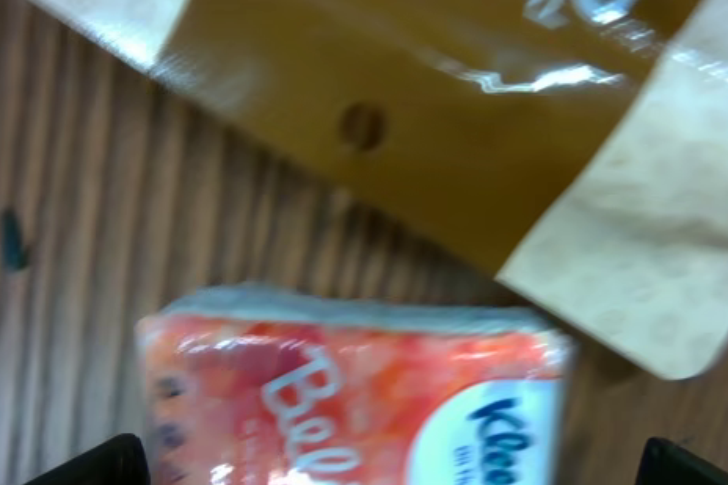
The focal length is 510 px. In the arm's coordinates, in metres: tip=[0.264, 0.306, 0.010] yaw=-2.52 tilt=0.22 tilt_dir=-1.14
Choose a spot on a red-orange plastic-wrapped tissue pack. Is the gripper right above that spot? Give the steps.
Red-orange plastic-wrapped tissue pack: at (356, 416)
Where the gripper would land: (391, 461)
Gap right in the picture: about -0.006 m
Gap up in the picture: about 0.013 m
Picture right, in the arm's axes = (cos(yaw), sin(yaw)) = (cos(-2.52), sin(-2.52)) = (-0.813, -0.582)
Picture up, in the arm's axes = (-sin(yaw), cos(yaw)) = (0.582, -0.813)
Move = gap right * picture right + gap up * picture up = -0.006 * (-0.813, -0.582) + 0.013 * (0.582, -0.813) = (0.012, -0.007) m
New position = tip + move = (0.264, 0.306) + (0.012, -0.007) = (0.276, 0.299) m
Length of the move = sqrt(0.012^2 + (-0.007)^2) = 0.014 m
Lined up (within 0.02 m)? 0.014 < 0.02, so yes
